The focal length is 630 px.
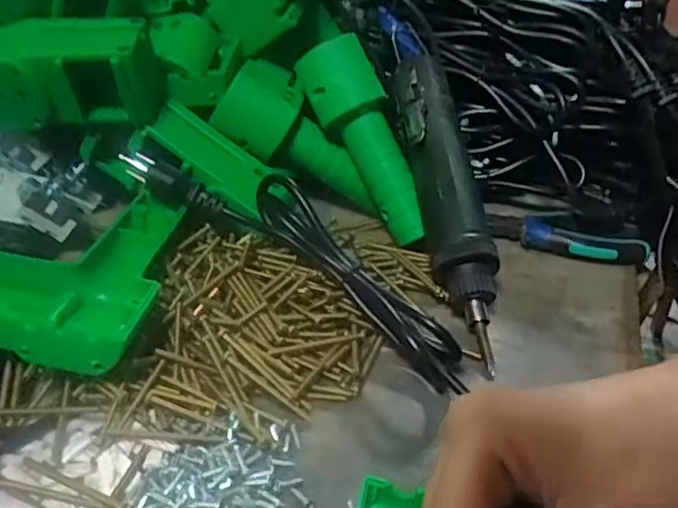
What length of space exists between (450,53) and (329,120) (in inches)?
5.29

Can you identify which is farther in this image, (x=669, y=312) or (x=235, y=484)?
(x=669, y=312)

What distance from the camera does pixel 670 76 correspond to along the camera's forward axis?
57.8cm

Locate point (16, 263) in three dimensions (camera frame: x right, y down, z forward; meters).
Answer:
(-0.168, 0.005, 0.327)

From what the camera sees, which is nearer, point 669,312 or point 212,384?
point 212,384

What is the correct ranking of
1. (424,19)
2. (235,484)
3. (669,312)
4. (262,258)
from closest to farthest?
(235,484) < (262,258) < (424,19) < (669,312)

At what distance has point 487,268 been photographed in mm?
386

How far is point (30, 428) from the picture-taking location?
0.30m

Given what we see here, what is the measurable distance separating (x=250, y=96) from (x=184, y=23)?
0.238ft

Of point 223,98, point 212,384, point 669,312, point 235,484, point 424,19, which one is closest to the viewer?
point 235,484

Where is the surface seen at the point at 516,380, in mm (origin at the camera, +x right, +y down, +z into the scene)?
(102, 73, 360)

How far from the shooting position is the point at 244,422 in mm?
308

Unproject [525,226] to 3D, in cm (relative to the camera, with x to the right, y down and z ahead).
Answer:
(14.1, -2.1, 47.5)

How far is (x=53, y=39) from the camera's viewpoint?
381mm

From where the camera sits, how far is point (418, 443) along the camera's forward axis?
319 millimetres

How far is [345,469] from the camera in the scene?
0.30 m

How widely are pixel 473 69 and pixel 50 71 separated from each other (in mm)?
312

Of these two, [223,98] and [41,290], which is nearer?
[41,290]

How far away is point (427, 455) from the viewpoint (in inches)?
12.33

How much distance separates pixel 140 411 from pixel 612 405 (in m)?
0.21

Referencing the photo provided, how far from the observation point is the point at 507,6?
500mm

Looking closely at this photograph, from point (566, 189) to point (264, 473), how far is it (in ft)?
1.12

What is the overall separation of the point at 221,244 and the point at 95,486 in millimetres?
161
